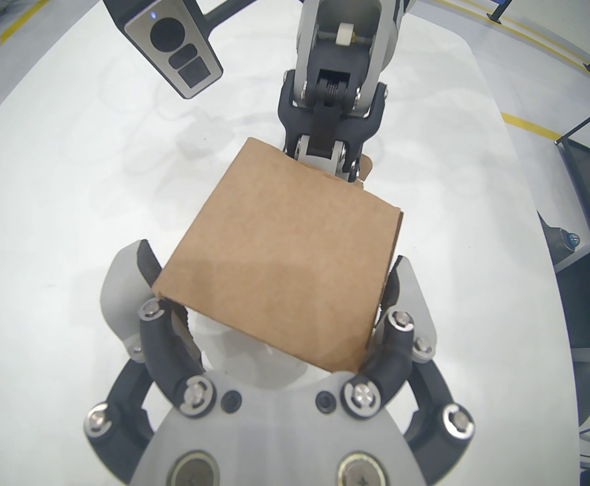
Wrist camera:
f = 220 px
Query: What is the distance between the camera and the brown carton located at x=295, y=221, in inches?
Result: The brown carton located at x=295, y=221 sits about 3.9in away.
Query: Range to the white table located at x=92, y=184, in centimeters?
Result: Somewhere near 16.8cm.
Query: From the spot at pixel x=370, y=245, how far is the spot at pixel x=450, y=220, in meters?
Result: roughly 0.176m
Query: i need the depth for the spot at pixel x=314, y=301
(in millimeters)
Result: 90mm.
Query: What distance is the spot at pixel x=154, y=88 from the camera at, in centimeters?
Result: I'd say 21.1cm.
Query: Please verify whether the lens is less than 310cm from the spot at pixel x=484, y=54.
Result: yes
